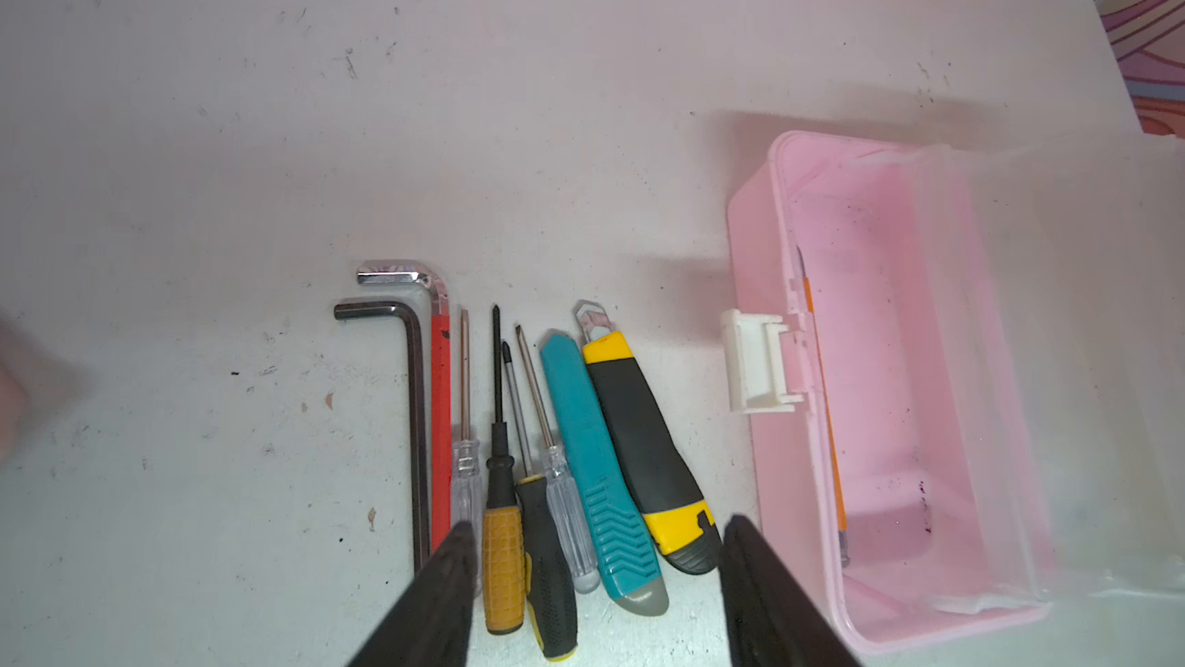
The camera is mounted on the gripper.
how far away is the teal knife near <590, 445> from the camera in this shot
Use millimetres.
274 mm.
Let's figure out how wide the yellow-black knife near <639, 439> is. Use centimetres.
3.4 cm.
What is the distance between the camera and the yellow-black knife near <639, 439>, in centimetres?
28.0 cm.
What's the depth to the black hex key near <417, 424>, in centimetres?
25.8 cm.
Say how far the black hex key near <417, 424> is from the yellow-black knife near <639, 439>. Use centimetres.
13.0 cm.
